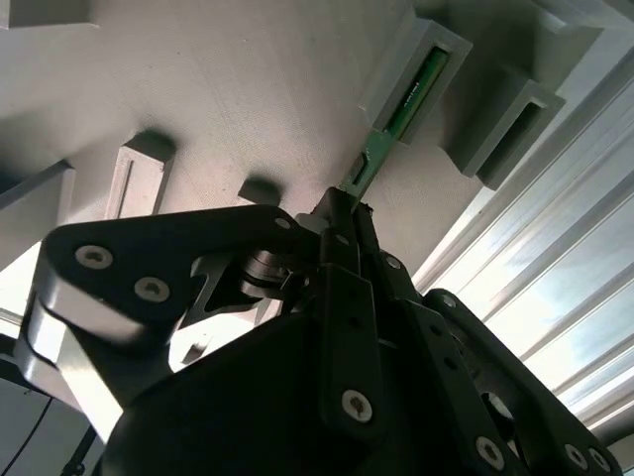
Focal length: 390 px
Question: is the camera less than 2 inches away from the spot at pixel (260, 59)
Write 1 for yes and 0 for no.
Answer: 0

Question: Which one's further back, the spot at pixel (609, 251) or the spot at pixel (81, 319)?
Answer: the spot at pixel (609, 251)

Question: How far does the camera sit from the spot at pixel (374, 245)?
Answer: ~5.5 inches

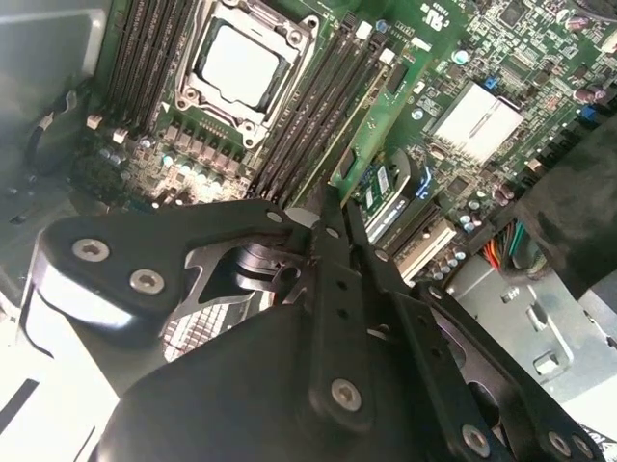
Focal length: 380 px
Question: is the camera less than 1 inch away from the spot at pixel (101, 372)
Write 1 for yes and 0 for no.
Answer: 0

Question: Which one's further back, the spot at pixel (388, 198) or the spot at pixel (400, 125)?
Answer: the spot at pixel (400, 125)

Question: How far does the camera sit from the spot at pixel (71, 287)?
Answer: ~2.7 inches

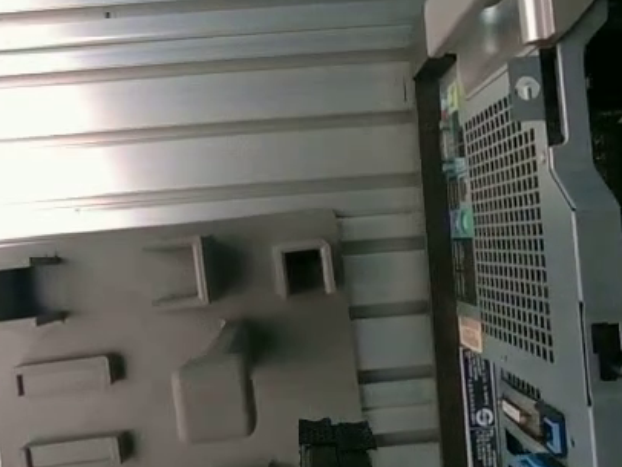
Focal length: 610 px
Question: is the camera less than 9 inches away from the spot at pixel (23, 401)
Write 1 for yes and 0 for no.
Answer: 0

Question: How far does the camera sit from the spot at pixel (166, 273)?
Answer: ~14.3 inches

